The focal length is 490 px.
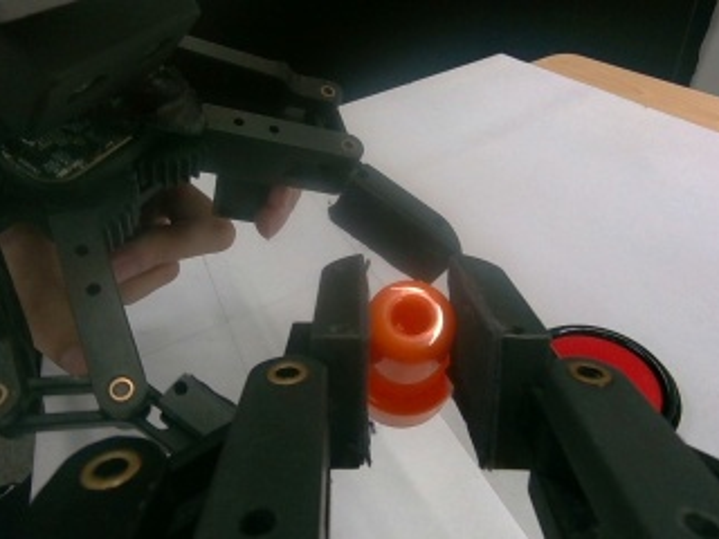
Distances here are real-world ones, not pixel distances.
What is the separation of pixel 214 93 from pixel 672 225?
284 millimetres

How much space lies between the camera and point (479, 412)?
80 mm

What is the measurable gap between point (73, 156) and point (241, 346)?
6.97 inches

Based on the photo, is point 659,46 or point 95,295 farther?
point 659,46

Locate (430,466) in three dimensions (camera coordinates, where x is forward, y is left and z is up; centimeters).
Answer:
(20.6, -3.0, -8.3)

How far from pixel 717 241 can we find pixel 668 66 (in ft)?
3.527

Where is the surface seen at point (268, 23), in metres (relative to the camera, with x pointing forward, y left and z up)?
(0.533, 0.099, 0.270)

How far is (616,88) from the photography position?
0.497m

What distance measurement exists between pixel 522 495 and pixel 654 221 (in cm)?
20.5

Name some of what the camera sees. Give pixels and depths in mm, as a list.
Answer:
- tools (407, 337): 91 mm

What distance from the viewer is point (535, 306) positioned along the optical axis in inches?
10.43

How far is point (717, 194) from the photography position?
0.316 m

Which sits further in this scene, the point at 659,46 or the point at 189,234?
the point at 659,46

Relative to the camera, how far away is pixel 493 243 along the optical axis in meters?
0.310

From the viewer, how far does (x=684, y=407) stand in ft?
0.684

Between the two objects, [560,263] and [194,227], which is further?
[560,263]

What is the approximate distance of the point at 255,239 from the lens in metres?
0.352

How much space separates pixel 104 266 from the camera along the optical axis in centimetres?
10.9
